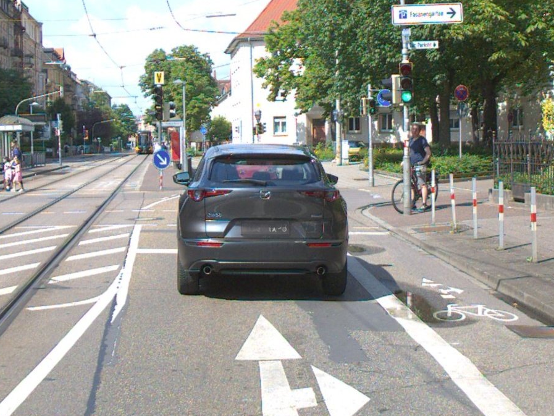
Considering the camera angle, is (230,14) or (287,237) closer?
(287,237)

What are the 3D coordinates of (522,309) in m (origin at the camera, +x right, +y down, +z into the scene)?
(2.39, 0.93, 9.81)

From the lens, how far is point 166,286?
433 inches

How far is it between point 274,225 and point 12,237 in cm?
805

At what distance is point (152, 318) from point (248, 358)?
179cm

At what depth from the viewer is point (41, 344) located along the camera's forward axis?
7.67 metres

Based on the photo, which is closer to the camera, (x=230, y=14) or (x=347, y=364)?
(x=347, y=364)

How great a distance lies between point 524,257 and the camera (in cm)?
1267

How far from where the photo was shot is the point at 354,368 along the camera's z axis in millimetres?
6996

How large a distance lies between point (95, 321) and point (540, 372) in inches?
148

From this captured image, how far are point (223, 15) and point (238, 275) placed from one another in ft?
152

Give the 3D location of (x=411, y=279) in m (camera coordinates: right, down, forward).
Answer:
(1.58, 0.79, 11.81)

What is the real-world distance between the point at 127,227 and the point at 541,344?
1126cm

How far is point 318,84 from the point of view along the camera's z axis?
70.6m

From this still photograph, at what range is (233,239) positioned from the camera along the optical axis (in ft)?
31.7

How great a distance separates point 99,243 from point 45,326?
6.93m

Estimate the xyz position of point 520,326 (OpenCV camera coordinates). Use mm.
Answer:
(2132, 985, 8835)

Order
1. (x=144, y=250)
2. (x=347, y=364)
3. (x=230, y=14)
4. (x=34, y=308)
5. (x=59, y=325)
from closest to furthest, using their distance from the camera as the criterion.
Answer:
(x=347, y=364)
(x=59, y=325)
(x=34, y=308)
(x=144, y=250)
(x=230, y=14)

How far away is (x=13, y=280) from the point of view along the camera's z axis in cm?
1129

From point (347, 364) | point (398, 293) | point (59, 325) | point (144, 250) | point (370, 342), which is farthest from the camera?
point (144, 250)

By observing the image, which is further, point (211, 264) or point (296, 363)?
point (211, 264)

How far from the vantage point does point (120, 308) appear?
9.49m

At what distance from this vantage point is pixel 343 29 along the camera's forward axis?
39.9 meters
